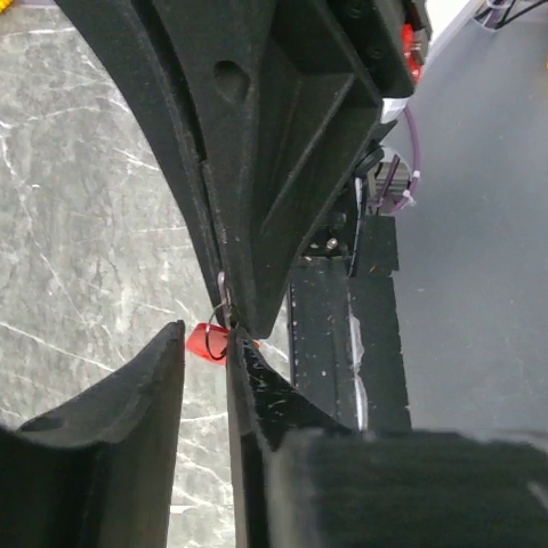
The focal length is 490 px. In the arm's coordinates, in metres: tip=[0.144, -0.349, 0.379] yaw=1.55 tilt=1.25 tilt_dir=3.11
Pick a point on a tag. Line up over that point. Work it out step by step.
Tag: pixel (206, 340)
Where the gripper would land: (203, 424)
Error right in the image: about 0.000 m
Error up in the image: about 0.003 m
Image right, in the arm's axes = (cos(yaw), sin(yaw)) = (cos(1.55), sin(1.55)) = (0.021, 1.000)
Image up, in the arm's axes = (-sin(yaw), cos(yaw)) = (-1.000, 0.021)
Move = error right * image right + error up * image up = 0.000 * (0.021, 1.000) + 0.003 * (-1.000, 0.021) = (-0.003, 0.000) m
Target = tip + move = (0.144, -0.349) + (-0.003, 0.000) = (0.141, -0.349) m
Distance to move = sqrt((-0.003)^2 + 0.000^2) = 0.003 m
Already lined up (within 0.02 m)? 0.003 < 0.02, so yes
